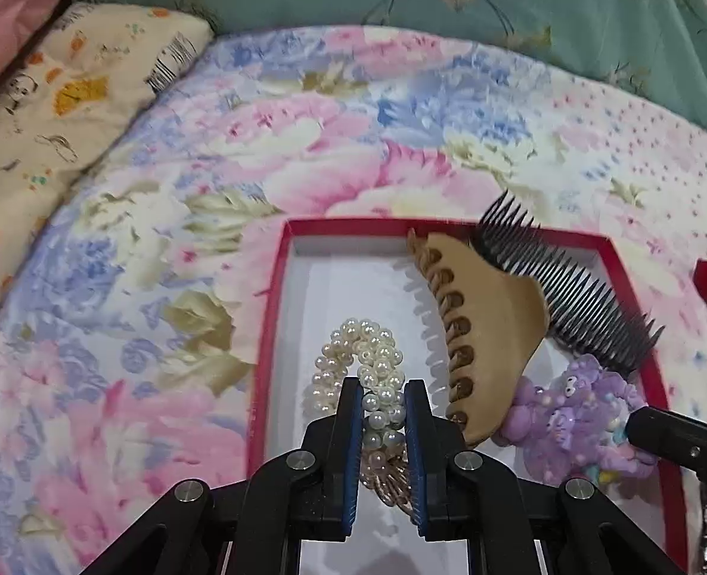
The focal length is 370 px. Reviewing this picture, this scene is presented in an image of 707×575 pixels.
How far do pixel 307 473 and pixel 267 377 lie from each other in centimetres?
9.3

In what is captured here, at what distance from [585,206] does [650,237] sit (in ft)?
0.256

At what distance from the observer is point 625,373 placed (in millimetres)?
159

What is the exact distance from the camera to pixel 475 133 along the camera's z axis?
11.70 inches

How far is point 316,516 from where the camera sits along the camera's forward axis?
65 mm

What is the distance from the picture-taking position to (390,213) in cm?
24.2

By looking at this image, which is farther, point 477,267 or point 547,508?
point 477,267

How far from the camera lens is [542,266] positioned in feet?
0.637

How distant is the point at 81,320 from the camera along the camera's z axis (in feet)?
0.626

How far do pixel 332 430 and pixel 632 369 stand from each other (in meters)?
0.172

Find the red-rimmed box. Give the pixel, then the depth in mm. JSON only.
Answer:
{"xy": [271, 333], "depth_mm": 173}

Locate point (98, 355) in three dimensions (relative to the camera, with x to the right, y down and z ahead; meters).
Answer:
(-0.154, 0.039, 0.179)

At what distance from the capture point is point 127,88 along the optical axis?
298mm

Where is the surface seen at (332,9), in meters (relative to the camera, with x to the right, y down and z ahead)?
(-0.030, -0.318, 0.334)

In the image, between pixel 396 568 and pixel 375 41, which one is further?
pixel 375 41

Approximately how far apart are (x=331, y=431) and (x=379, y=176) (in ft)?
0.682

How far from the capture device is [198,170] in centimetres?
27.0

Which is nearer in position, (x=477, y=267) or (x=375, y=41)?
(x=477, y=267)

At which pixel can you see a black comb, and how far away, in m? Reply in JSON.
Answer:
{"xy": [572, 297], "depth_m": 0.189}

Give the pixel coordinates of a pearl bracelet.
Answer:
(365, 368)
